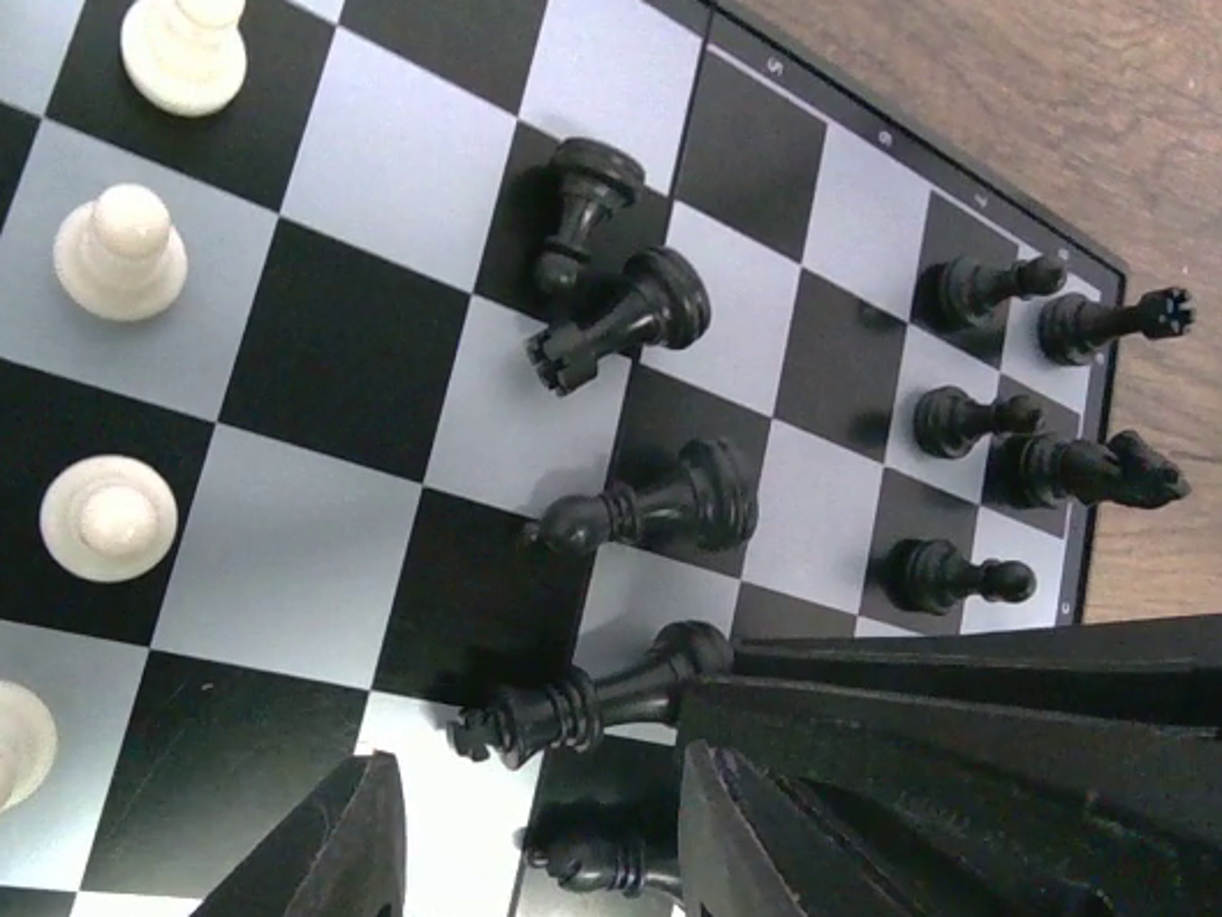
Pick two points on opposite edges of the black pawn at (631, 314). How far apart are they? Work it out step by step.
Real span ≈ 2.9 cm
Opposite edges: (535, 363), (701, 280)
Apparent span = √((701 − 535)² + (363 − 280)²) = 186 px
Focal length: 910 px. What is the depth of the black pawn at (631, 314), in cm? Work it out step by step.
Depth = focal length × real span ÷ apparent span = 910 × 2.9 ÷ 186 = 14.2 cm
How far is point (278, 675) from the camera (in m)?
0.128
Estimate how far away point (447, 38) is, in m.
0.145
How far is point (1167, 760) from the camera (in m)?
0.090
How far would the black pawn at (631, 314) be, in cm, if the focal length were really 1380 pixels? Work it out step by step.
Depth = focal length × real span ÷ apparent span = 1380 × 2.9 ÷ 186 = 21.5 cm
